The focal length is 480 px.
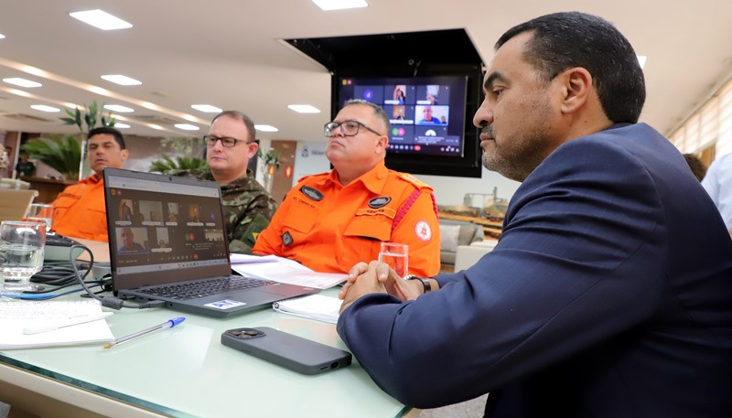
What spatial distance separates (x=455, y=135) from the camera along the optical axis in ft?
12.5

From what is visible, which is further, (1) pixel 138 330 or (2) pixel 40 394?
(1) pixel 138 330

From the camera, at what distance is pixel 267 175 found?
512 inches

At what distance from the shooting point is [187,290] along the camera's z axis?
3.28ft

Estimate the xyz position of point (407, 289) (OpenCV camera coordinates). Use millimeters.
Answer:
(87, 167, 1005)

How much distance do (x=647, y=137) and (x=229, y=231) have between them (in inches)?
78.4

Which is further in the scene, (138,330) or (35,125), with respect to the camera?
(35,125)

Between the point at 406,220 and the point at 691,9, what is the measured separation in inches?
139

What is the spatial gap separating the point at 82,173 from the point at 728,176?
7573 mm

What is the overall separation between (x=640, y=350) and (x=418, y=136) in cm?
340

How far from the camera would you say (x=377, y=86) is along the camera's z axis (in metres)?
4.17

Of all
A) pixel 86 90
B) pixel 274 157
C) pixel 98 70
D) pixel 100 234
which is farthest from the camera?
pixel 274 157

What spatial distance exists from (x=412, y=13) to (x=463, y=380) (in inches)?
164

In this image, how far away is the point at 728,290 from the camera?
2.05ft

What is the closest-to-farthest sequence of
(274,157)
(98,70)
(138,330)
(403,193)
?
(138,330)
(403,193)
(98,70)
(274,157)

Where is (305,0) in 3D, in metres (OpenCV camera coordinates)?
(-0.53, -1.81, 4.20)

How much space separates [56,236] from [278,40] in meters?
4.39

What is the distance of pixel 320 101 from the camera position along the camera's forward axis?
8141 millimetres

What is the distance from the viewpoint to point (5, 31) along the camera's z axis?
607cm

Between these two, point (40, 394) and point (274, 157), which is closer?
point (40, 394)

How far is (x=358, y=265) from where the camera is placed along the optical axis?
3.08ft

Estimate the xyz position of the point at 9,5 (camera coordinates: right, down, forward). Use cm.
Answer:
(-376, -215, 510)

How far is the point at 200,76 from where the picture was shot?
7.21 meters
